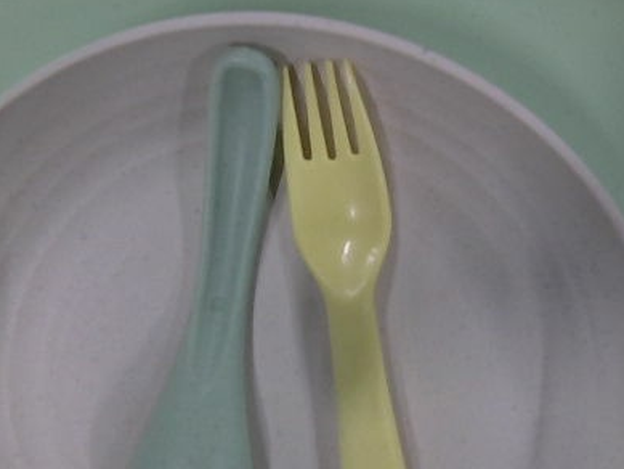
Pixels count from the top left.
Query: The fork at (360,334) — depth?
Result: Around 0.191m.
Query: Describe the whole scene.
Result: A pale greyish dish with a raised, curved rim sits on a light green surface. Inside it, a teal-green utensil with a rounded handle end lies to the left of a glossy yellow fork. Both run past the bottom edge of the photo.
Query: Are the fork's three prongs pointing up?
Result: The fork's prongs do point up, but there are four of them.
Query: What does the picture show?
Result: A yellow fork and a teal-green utensil lie side by side in a pale round dish.
